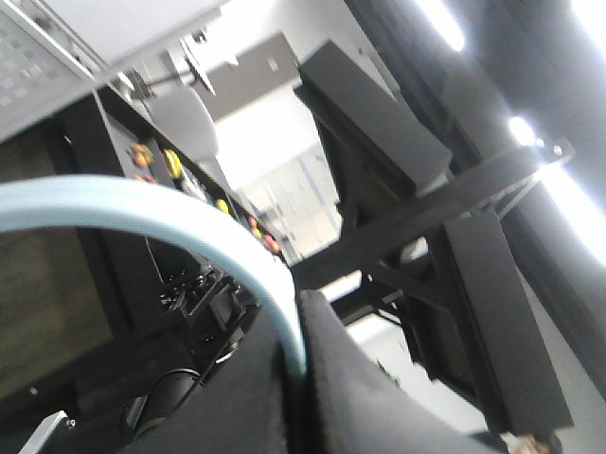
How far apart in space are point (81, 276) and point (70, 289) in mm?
40

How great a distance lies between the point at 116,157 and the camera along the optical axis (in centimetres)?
113.6

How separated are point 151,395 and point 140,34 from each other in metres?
0.902

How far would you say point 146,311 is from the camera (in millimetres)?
1020

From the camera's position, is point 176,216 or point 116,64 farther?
point 116,64

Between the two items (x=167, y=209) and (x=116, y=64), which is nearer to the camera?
(x=167, y=209)

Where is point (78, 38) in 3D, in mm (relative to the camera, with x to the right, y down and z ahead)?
(-461, -374, 1033)

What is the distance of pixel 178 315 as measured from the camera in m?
0.475

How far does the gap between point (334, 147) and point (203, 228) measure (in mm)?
1216

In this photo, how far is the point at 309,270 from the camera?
3.374 feet

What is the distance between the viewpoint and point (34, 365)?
43.30 inches

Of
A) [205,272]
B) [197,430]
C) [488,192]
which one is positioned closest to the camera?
[197,430]

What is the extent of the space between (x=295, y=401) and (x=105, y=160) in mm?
1146

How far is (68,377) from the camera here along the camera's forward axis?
1065mm

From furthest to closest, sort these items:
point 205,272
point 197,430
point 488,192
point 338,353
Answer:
point 488,192 > point 205,272 > point 338,353 > point 197,430

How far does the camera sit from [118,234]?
1084mm

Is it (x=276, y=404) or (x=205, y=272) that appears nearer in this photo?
(x=276, y=404)

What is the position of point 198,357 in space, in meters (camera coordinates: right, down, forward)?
(-0.089, 0.145, 0.459)

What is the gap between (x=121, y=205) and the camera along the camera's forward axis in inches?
2.86

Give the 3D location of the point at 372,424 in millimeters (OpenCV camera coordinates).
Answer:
(11, 29, 65)

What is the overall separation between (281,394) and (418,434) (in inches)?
0.89

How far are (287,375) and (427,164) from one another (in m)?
0.954

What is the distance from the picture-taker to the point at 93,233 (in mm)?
1114
